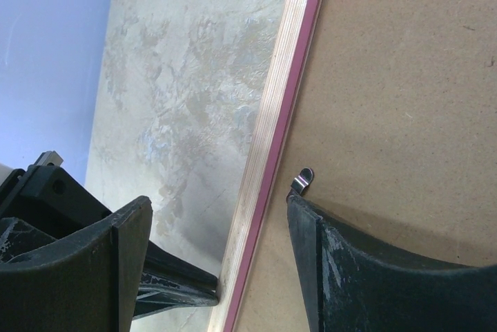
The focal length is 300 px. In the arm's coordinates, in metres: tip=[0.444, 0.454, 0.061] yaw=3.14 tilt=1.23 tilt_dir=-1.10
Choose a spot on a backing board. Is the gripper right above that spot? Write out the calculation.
Backing board: at (408, 104)
Where the gripper would land: (275, 201)
Error right in the picture ≈ 0.073 m
Error up in the picture ≈ 0.039 m
Picture right, in the arm's axes = (cos(yaw), sin(yaw)) = (cos(3.14), sin(3.14)) = (-1.000, 0.002)
Picture up, in the arm's axes = (-sin(yaw), cos(yaw)) = (-0.002, -1.000)
Move = error right * picture right + error up * picture up = 0.073 * (-1.000, 0.002) + 0.039 * (-0.002, -1.000) = (-0.073, -0.039) m
New position = tip + move = (0.444, 0.454) + (-0.073, -0.039) = (0.371, 0.415) m
Distance to move = sqrt((-0.073)^2 + (-0.039)^2) = 0.083 m
Lined up (within 0.02 m)? 0.083 >= 0.02, so no
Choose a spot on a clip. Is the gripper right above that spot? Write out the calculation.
Clip: at (301, 181)
Where the gripper would land: (275, 201)
Error right in the picture ≈ 0.020 m
Error up in the picture ≈ 0.011 m
Picture right, in the arm's axes = (cos(yaw), sin(yaw)) = (cos(3.14), sin(3.14)) = (-1.000, 0.002)
Picture up, in the arm's axes = (-sin(yaw), cos(yaw)) = (-0.002, -1.000)
Move = error right * picture right + error up * picture up = 0.020 * (-1.000, 0.002) + 0.011 * (-0.002, -1.000) = (-0.020, -0.011) m
New position = tip + move = (0.444, 0.454) + (-0.020, -0.011) = (0.424, 0.443) m
Distance to move = sqrt((-0.020)^2 + (-0.011)^2) = 0.023 m
Lined up (within 0.02 m)? 0.023 >= 0.02, so no
